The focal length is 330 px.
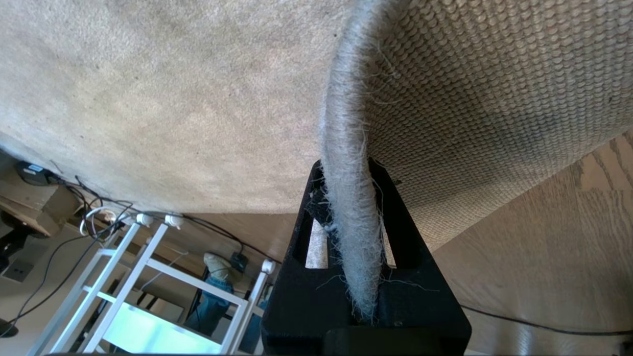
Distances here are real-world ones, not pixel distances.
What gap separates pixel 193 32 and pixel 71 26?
0.592 ft

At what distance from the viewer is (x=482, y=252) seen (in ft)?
1.895

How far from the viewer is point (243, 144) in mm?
512

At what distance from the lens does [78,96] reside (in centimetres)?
56.4

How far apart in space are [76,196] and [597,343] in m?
1.802

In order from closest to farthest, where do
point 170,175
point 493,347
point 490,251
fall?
1. point 490,251
2. point 170,175
3. point 493,347

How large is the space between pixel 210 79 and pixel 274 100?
8.2 centimetres

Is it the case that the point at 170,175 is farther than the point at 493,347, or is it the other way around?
the point at 493,347

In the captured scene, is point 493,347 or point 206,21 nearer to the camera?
point 206,21

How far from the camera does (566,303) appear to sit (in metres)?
0.633

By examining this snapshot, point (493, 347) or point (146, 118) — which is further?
point (493, 347)

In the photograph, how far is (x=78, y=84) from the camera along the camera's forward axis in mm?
523

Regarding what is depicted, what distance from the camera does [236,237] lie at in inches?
42.45

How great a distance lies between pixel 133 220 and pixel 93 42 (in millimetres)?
1032

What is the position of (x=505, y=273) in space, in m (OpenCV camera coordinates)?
(0.353, 0.179, 0.615)

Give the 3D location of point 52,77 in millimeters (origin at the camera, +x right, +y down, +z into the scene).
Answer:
(-422, -160, 535)

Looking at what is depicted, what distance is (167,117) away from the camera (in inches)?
20.45

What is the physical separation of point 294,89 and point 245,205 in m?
0.436

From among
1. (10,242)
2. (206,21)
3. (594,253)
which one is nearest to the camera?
(206,21)

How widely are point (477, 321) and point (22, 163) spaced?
156.3 centimetres

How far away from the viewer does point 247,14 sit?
0.983ft

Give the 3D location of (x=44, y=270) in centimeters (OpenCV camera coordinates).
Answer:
(-150.5, 51.5, 182.9)

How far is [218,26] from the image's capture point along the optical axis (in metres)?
0.324
